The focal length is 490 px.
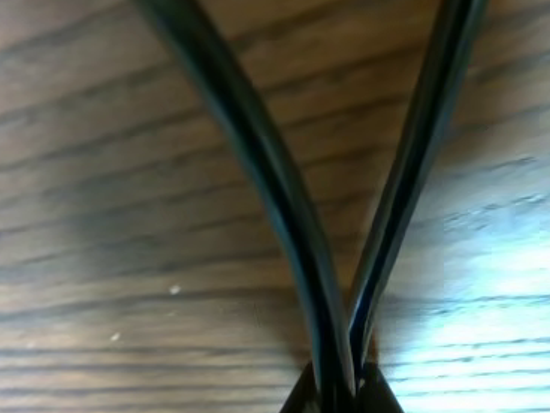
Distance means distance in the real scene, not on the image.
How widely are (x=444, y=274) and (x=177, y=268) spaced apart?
1.82 inches

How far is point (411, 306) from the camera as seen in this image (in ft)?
0.270

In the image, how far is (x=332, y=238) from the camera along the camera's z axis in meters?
0.078

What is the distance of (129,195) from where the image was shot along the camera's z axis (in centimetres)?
8.2

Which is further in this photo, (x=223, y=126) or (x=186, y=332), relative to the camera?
(x=186, y=332)

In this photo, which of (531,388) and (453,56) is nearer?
(453,56)

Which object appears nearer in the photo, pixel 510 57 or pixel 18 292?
pixel 510 57

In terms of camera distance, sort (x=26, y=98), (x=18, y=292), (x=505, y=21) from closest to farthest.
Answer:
(x=505, y=21) < (x=26, y=98) < (x=18, y=292)

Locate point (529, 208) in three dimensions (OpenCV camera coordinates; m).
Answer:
(0.039, 0.000, 0.069)

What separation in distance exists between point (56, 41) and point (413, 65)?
49mm

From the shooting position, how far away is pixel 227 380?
0.332ft

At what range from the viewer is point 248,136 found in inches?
2.78

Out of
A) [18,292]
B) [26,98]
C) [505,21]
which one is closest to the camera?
[505,21]

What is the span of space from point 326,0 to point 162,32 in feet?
0.072

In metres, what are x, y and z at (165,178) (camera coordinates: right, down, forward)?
(-0.017, -0.004, 0.079)

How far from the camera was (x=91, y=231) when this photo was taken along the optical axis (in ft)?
0.288

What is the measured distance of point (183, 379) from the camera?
10.4 centimetres

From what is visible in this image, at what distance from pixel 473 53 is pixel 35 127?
65 millimetres

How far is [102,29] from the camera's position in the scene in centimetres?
6.9

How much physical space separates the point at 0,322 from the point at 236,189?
0.061 m

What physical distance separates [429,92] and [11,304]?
0.287ft

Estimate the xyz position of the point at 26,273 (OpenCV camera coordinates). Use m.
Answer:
(-0.045, 0.012, 0.096)

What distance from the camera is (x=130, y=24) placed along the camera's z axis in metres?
0.068
